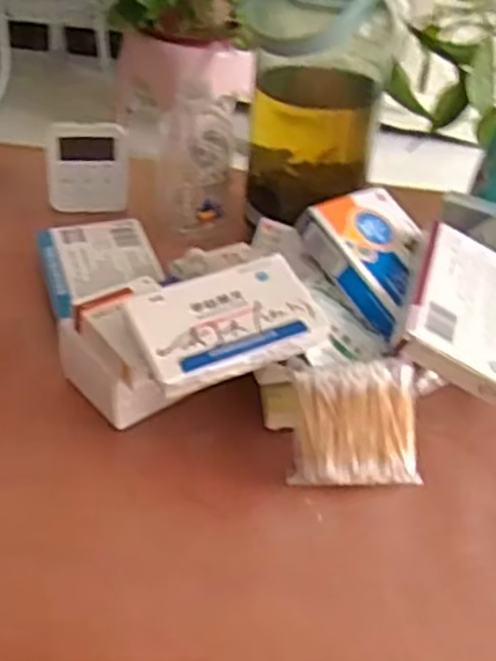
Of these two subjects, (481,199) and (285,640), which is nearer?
(285,640)

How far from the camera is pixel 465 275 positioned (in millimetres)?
551

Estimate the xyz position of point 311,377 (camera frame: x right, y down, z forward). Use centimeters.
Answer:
(4.0, 2.9, 49.4)

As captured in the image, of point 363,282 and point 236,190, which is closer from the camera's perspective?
point 363,282

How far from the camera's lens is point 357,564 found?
470 mm

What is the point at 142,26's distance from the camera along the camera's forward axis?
166.7cm

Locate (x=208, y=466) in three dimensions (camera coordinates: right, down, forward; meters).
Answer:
(-0.027, 0.091, 0.522)

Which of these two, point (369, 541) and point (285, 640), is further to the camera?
point (369, 541)

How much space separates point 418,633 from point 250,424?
0.587 feet

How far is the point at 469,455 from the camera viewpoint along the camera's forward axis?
1.770ft

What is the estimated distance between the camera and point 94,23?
1.95 m

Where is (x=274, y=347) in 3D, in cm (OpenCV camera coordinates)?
(1.6, 1.1, 48.9)

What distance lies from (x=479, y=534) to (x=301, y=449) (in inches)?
4.88

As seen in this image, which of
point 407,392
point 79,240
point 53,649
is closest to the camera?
point 53,649

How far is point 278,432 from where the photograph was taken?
54.3 cm

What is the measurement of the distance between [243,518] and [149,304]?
0.480 feet

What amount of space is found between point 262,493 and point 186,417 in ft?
0.28

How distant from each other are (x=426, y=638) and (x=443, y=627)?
1.4cm

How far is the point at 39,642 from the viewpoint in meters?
0.41

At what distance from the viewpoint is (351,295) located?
554 millimetres

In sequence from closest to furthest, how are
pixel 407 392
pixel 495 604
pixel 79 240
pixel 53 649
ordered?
pixel 53 649 → pixel 495 604 → pixel 407 392 → pixel 79 240

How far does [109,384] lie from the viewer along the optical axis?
0.52 m

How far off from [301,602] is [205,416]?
0.15m
